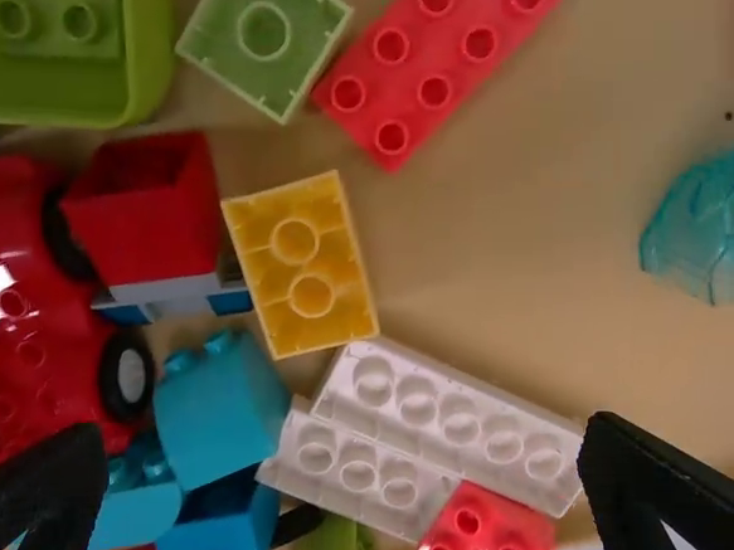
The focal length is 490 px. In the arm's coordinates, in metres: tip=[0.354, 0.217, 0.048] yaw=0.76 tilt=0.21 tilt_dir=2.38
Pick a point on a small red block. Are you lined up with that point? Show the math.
Small red block: pixel (486, 526)
Where the gripper would land: (345, 342)
Error right in the image ≈ 0.046 m
Error up in the image ≈ -0.066 m
Image right, in the arm's axes = (cos(yaw), sin(yaw)) = (cos(0.76), sin(0.76)) = (0.725, 0.689)
Image up, in the arm's axes = (-sin(yaw), cos(yaw)) = (-0.689, 0.725)
Move = error right × image right + error up × image up = 0.046 × (0.725, 0.689) + (-0.066) × (-0.689, 0.725) = (0.079, -0.016) m
New position = tip + move = (0.354, 0.217) + (0.079, -0.016) = (0.433, 0.201) m
Distance to move = √(0.079² + (-0.016)²) = 0.081 m
Lined up (within 0.02 m)? 0.081 ≥ 0.02, so no
